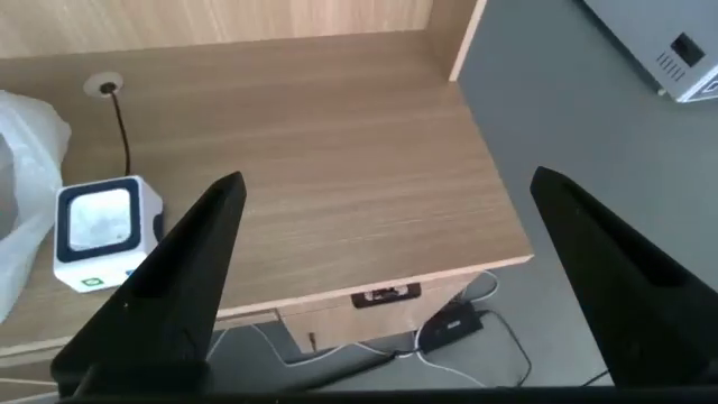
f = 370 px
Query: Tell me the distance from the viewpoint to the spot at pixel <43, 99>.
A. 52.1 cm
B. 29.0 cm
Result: A
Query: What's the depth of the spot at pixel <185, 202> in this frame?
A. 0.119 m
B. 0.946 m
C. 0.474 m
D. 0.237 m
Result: C
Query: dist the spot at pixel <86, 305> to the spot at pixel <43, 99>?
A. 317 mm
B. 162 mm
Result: A
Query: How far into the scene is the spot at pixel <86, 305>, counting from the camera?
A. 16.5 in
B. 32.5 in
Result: A
